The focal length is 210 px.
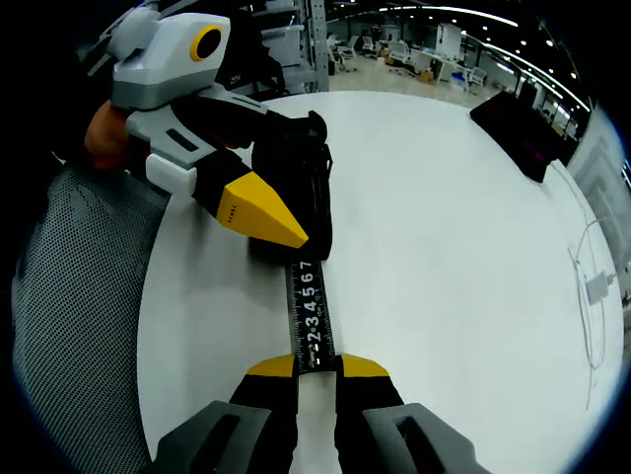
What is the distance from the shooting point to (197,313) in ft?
0.462

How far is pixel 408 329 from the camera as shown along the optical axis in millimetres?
126

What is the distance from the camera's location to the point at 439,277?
0.140m

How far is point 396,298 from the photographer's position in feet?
0.449

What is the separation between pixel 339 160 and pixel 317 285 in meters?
0.145

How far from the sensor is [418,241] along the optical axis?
0.512 feet

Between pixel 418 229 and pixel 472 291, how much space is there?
2.77 inches

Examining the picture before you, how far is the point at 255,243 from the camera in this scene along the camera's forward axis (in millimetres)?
167

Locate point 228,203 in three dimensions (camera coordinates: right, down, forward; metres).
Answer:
(-0.044, -0.024, 0.096)

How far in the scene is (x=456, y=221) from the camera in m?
0.162

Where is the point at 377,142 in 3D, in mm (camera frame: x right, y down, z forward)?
(72, -130, 220)

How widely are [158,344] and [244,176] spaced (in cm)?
15.7

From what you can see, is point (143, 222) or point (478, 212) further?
point (143, 222)

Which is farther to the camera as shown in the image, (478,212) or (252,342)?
(478,212)

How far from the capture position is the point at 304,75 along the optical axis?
0.771 metres

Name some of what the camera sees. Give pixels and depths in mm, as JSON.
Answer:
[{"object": "blade", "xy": [311, 317], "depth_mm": 113}]

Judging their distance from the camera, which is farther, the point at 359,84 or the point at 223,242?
the point at 359,84

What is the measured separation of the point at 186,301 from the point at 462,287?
0.223 meters
